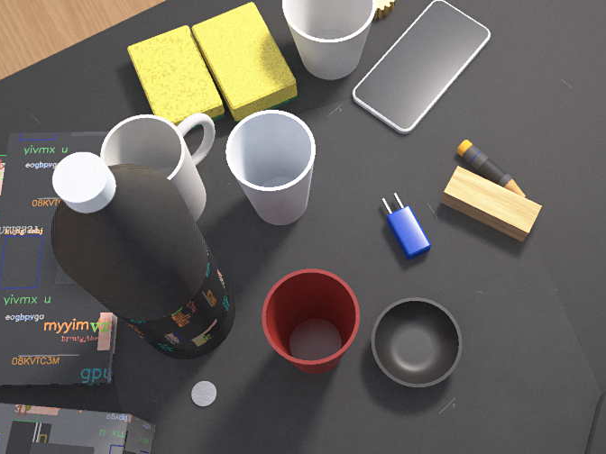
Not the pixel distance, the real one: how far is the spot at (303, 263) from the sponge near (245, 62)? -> That's roughly 21.0 centimetres.
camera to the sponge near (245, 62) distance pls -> Somewhere near 76.6 centimetres.
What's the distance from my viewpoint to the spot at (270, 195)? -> 64.2 centimetres or so.
